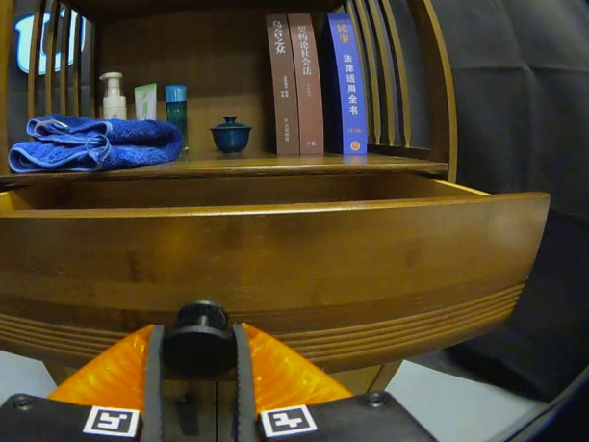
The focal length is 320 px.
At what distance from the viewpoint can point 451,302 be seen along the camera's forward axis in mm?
197

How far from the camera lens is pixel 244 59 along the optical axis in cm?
55.2

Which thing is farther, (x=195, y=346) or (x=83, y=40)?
(x=83, y=40)

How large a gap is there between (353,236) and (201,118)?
1.700ft

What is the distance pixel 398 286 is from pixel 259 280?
0.086 meters

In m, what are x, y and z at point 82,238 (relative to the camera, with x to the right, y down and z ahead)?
(-0.108, 0.012, 0.136)

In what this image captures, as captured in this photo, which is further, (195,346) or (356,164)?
(356,164)

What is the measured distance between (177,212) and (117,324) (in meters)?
0.084

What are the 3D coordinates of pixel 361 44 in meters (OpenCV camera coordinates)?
(0.142, -0.341, 0.466)

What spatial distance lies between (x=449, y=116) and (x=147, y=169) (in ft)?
1.116

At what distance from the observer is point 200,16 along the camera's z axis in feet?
1.650

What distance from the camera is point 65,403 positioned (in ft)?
0.192

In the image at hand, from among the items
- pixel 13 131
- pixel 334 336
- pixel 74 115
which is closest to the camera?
pixel 334 336

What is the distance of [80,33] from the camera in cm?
38.3

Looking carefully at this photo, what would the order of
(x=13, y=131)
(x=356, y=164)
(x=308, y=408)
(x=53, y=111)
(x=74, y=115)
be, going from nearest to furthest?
1. (x=308, y=408)
2. (x=356, y=164)
3. (x=53, y=111)
4. (x=74, y=115)
5. (x=13, y=131)

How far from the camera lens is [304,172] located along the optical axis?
1.000ft

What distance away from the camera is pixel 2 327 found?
0.133 m

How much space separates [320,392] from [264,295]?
0.259 feet

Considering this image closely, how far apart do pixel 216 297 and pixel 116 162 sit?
0.207m

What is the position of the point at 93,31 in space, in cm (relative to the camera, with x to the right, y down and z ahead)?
(-38.5, -46.2, 44.2)

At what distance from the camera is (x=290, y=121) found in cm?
45.8

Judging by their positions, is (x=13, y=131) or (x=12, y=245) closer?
(x=12, y=245)

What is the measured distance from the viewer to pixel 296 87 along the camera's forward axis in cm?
44.4
